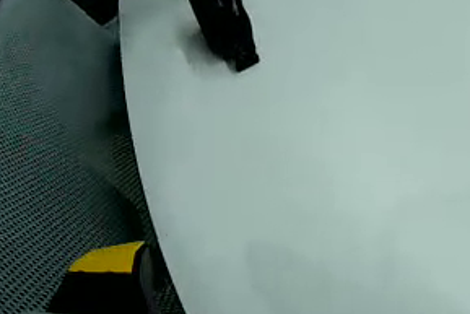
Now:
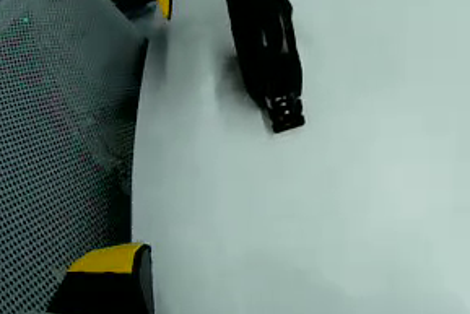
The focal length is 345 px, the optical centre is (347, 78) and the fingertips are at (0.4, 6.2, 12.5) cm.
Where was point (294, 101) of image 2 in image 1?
[249, 44]
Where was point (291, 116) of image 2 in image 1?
[249, 55]
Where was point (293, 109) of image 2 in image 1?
[249, 50]
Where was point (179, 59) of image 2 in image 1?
[149, 42]
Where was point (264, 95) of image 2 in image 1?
[224, 48]
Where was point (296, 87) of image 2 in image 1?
[248, 35]
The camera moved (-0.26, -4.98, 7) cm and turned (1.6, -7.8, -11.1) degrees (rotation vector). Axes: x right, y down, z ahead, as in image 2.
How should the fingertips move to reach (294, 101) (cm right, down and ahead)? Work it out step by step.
Match in image 1: (249, 44)
Lens distortion: small
With the camera's turn undone = (249, 44) rotated by (-1.6, 7.8, 11.1) degrees = (305, 41)
Shift in y = 41 − 101 = -60 px
Pixels from centre = 41 − 78 = -37 px
Depth = (focal length × move down − pixels from centre × move ahead) ÷ shift = (345 × (-4.98) − (-37) × 7) ÷ (-60) = (-1718.1 − (-259)) ÷ (-60) = -1459.1 ÷ (-60) = 24.3 cm
Right of the camera = (x − centre x) × depth ÷ focal length = (294 − 347) × 24.3 ÷ 345 = -3.7 cm
Down from the camera = (y − centre y) × depth ÷ focal length = (101 − 78) × 24.3 ÷ 345 = 1.6 cm
Offset = (right, down, depth) − fingertips = (-3.7, 1.6, 24.3) − (0.4, 6.2, 12.5) = (-4.1, -4.6, 11.8) cm
Would the fingertips close on that exact spot? no
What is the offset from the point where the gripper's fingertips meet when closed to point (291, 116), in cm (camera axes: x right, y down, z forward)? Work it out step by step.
Match in image 1: (249, 55)
Lens distortion: small
With the camera's turn undone = (249, 55) rotated by (-1.6, 7.8, 11.1) degrees = (303, 52)
Shift in y = 52 − 116 = -64 px
Pixels from centre = 52 − 78 = -26 px
Depth = (focal length × move down − pixels from centre × move ahead) ÷ shift = (345 × (-4.98) − (-26) × 7) ÷ (-64) = (-1718.1 − (-182)) ÷ (-64) = -1536.1 ÷ (-64) = 24.0 cm
Right of the camera = (x − centre x) × depth ÷ focal length = (291 − 347) × 24.0 ÷ 345 = -3.9 cm
Down from the camera = (y − centre y) × depth ÷ focal length = (116 − 78) × 24.0 ÷ 345 = 2.6 cm
Offset = (right, down, depth) − fingertips = (-3.9, 2.6, 24.0) − (0.4, 6.2, 12.5) = (-4.3, -3.6, 11.5) cm
Would the fingertips close on that exact spot? no
